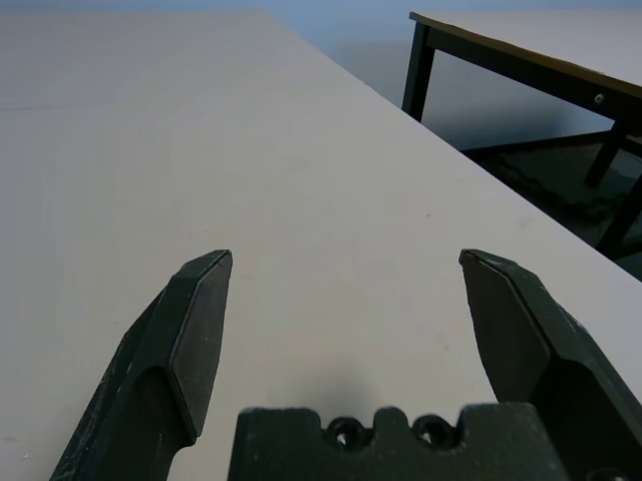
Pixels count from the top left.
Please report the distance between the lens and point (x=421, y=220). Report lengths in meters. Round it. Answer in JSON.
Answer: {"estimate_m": 0.26}
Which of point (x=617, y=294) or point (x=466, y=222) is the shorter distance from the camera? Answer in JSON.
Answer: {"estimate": "point (x=617, y=294)"}
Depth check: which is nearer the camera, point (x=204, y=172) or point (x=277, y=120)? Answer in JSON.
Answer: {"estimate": "point (x=204, y=172)"}
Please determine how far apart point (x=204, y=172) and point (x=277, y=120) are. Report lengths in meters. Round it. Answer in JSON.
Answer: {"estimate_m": 0.12}
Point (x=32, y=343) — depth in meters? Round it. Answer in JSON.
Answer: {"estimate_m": 0.17}
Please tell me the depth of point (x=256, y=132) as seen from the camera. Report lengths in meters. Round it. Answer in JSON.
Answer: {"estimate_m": 0.37}
